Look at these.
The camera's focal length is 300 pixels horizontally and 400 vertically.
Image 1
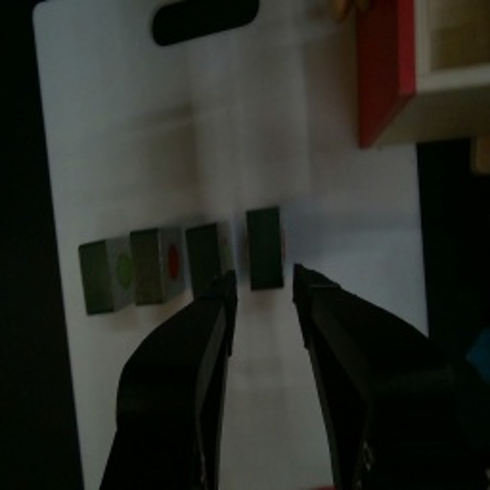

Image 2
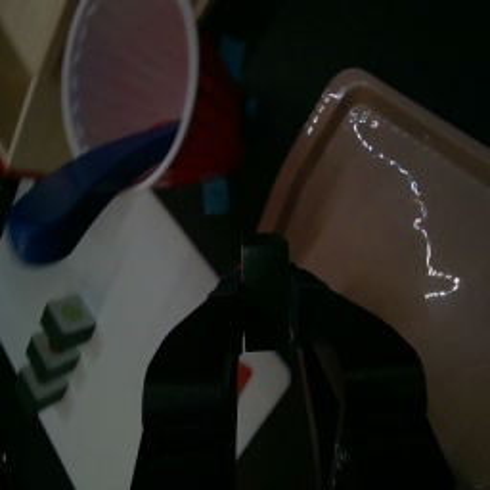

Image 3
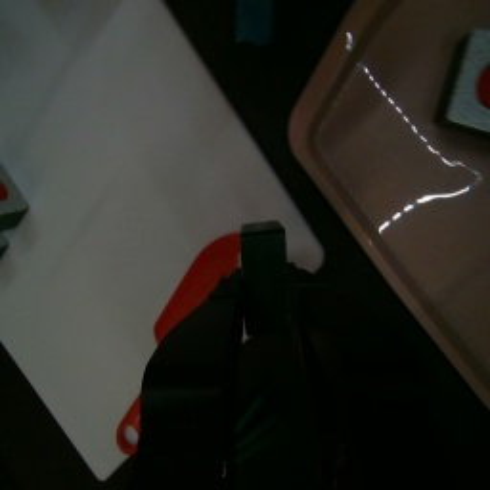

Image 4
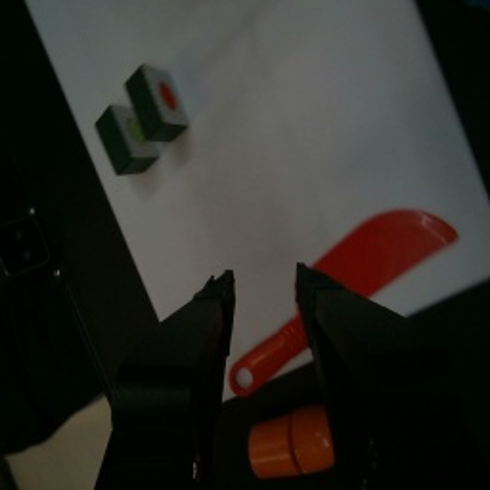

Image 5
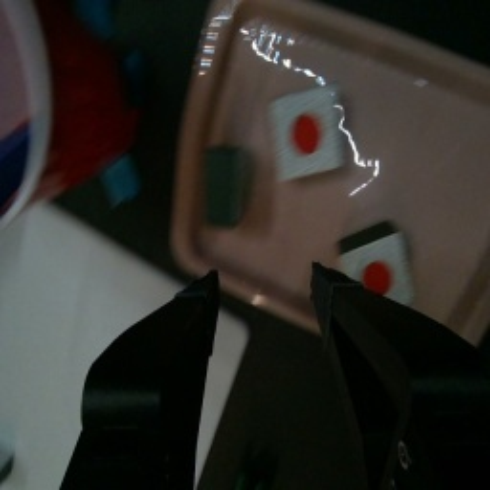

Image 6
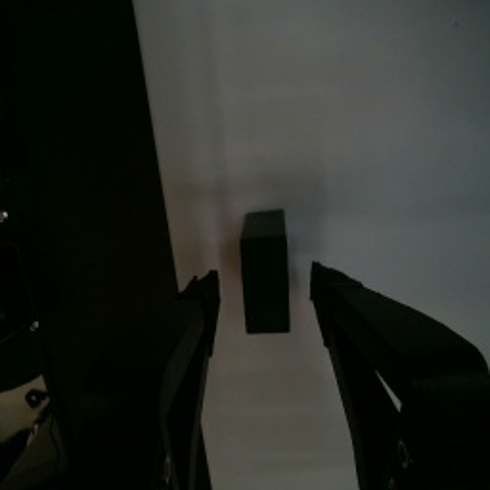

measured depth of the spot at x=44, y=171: 6.4 inches
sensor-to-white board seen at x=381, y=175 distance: 5.9 inches
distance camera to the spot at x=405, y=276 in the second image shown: 7.6 inches
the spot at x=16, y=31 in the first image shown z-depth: 8.8 inches
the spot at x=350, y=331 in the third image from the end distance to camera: 3.3 inches
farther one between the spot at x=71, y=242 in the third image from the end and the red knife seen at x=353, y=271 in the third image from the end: The spot at x=71, y=242 in the third image from the end
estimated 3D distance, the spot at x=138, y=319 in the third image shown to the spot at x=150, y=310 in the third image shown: 0.5 inches
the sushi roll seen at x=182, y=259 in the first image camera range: 8.4 inches
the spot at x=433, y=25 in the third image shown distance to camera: 7.3 inches
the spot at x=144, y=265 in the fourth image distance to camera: 11.2 inches
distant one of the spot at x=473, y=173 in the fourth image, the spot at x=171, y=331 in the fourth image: The spot at x=473, y=173 in the fourth image
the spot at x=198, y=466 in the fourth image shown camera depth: 3.0 inches
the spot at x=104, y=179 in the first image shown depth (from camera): 8.8 inches
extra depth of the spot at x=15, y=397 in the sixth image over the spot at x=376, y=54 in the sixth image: 2.6 inches
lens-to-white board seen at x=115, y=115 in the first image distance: 8.6 inches
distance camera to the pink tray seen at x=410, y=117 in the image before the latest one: 8.0 inches
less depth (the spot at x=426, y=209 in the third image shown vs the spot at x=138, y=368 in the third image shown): The spot at x=426, y=209 in the third image shown
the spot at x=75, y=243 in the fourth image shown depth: 11.8 inches
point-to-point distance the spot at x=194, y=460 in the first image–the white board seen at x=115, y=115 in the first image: 8.0 inches
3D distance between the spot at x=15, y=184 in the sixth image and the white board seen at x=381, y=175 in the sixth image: 7.8 inches
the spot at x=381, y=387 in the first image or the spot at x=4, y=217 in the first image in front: The spot at x=381, y=387 in the first image
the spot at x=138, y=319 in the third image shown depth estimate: 10.4 inches
